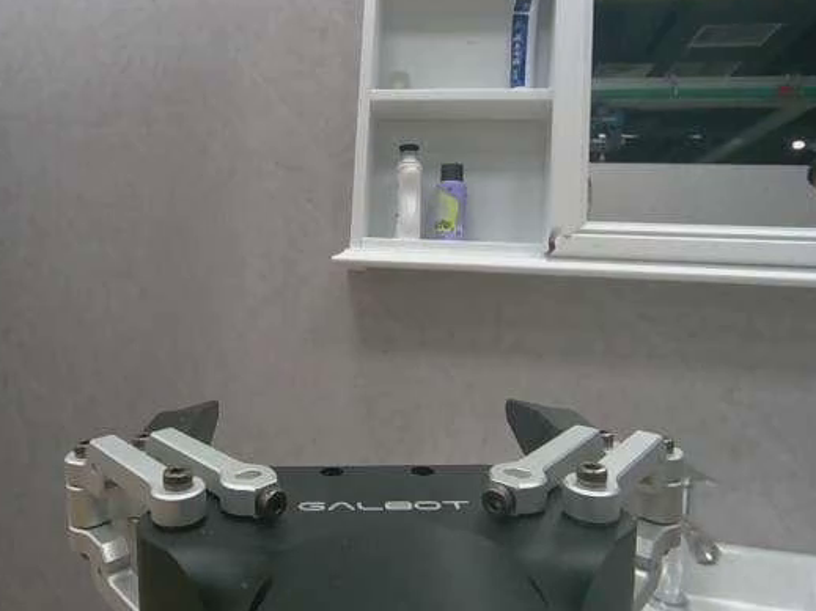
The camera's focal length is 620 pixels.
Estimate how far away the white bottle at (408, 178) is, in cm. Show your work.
Actual size ≈ 14.3 cm
Endpoints: (407, 239), (410, 143)
Apparent size = √((410 − 407)² + (239 − 143)²) = 96 px
Distance = focal length × actual size ÷ apparent size = 620 × 14.3 ÷ 96 = 92.4 cm
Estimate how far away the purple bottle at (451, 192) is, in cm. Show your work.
Actual size ≈ 11.2 cm
Endpoints: (448, 239), (454, 164)
Apparent size = √((454 − 448)² + (239 − 164)²) = 75 px
Distance = focal length × actual size ÷ apparent size = 620 × 11.2 ÷ 75 = 92.6 cm
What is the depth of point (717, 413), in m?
0.868
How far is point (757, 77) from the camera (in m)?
0.809
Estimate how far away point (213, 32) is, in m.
1.062
